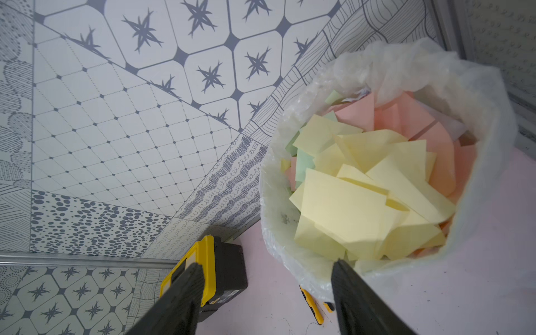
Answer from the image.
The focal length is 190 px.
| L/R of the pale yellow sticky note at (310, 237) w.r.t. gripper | right |
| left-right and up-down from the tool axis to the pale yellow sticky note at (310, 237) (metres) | right 0.046 / down 0.065 |
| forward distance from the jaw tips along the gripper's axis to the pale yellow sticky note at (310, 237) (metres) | 0.083 |
